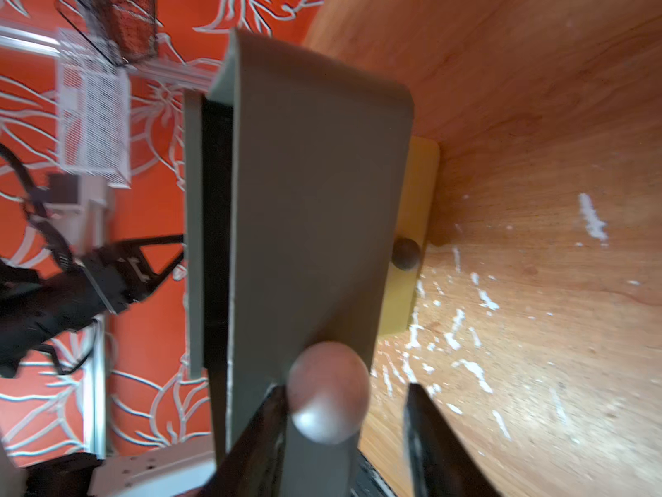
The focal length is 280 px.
round knob in frame: true
depth at the spot at pixel (188, 42) (inches): 26.0
